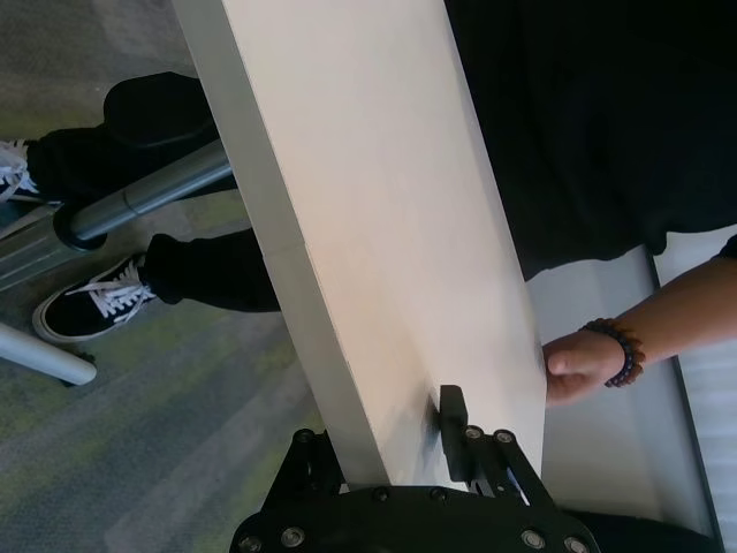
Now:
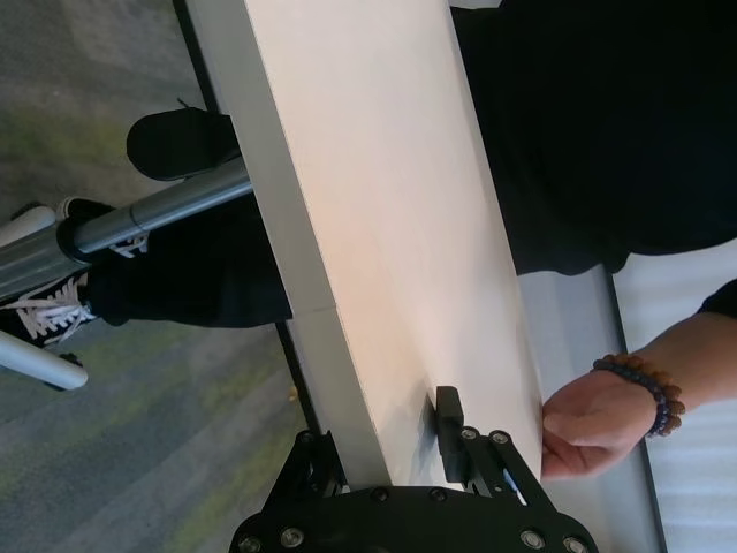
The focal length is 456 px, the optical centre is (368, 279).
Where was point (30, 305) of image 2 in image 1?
[99, 288]
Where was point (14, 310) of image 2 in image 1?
[87, 292]
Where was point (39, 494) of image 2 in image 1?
[124, 453]
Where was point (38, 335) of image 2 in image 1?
[109, 314]
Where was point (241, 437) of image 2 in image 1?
[291, 401]
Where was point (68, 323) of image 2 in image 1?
[133, 302]
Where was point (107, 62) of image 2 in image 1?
[138, 54]
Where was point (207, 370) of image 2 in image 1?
[256, 340]
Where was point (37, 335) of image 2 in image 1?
[108, 314]
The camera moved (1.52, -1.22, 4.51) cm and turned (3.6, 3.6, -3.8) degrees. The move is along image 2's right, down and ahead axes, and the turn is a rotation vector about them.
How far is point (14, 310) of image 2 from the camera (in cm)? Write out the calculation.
Match in image 1: (87, 292)
Lens distortion: small
Corrected for the turn = (87, 292) rotated by (-3.6, -3.6, 3.8) degrees = (44, 301)
Disparity in x = 44 − 14 = 30 px
Pixels from centre = 44 − 368 = -324 px
Depth = (focal length × move right − pixels from centre × move ahead) / disparity = (456 × 1.52 − (-324) × 4.51) / 30 = (693.12 − (-1461.24)) / 30 = 2154.36 / 30 = 71.8 cm
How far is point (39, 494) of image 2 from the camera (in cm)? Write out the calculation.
Match in image 1: (124, 453)
Lens distortion: small
Corrected for the turn = (124, 453) rotated by (-3.6, -3.6, 3.8) degrees = (66, 475)
Disparity in x = 66 − 39 = 27 px
Pixels from centre = 66 − 368 = -302 px
Depth = (focal length × move right − pixels from centre × move ahead) / disparity = (456 × 1.52 − (-302) × 4.51) / 27 = (693.12 − (-1362.02)) / 27 = 2055.14 / 27 = 76.1 cm
